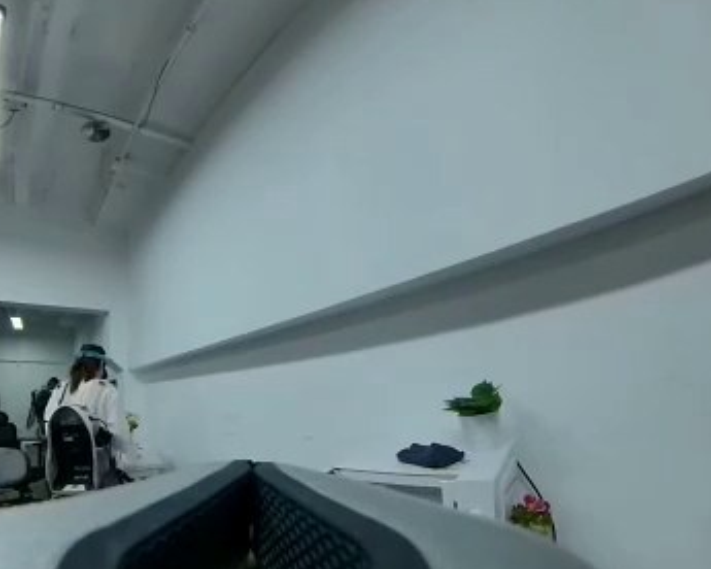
Give the 3D distance separating the spot at pixel (x=139, y=248) and the point @ (x=435, y=483).
approx. 10.2 ft
Who's farther from the camera here, the point @ (x=435, y=483) or the spot at pixel (x=264, y=83)?
the spot at pixel (x=264, y=83)
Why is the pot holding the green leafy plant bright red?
It isn't red; the pot is white.
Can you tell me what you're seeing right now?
I see a white-walled room with a person sitting in a chair at the left, a white piece of furniture with a plant and a dark cloth item on it, and part of a gripper at the bottom.
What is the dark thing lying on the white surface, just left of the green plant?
It is a crumpled, dark piece of what looks like fabric.
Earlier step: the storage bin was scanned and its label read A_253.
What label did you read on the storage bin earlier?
A_253
